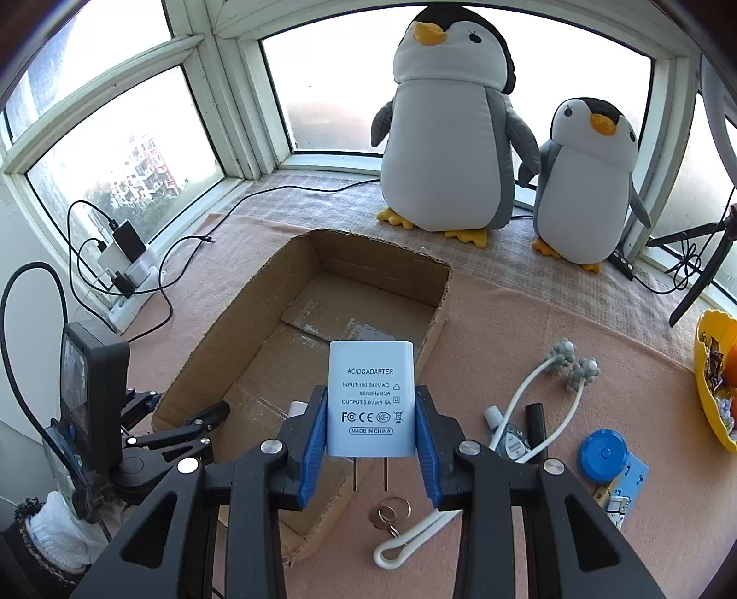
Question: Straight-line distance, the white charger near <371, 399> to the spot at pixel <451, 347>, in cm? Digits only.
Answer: 17.0

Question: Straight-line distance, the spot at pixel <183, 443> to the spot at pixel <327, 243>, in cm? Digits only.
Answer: 23.4

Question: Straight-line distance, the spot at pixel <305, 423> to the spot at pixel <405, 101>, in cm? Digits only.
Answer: 32.5

